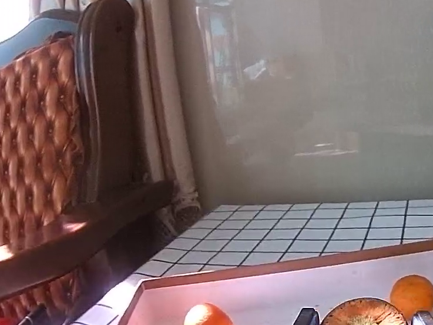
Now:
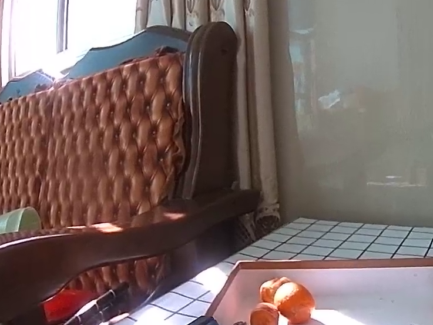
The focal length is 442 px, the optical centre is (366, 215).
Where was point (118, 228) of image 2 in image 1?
[10, 254]
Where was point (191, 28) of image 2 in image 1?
[83, 7]
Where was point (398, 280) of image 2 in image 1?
[334, 280]
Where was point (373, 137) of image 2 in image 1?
[293, 105]
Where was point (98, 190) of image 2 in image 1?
[3, 204]
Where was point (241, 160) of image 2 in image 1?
[149, 148]
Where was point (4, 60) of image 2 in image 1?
out of view
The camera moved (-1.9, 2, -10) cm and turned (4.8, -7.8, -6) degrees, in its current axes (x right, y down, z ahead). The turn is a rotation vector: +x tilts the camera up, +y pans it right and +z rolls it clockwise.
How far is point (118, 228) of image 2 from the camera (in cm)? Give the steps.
Match in image 1: (10, 254)
Lens distortion: too large to triangulate
Depth ≈ 52.0 cm
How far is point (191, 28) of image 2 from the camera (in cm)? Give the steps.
Match in image 1: (83, 7)
Lens distortion: too large to triangulate
Depth ≈ 80.6 cm
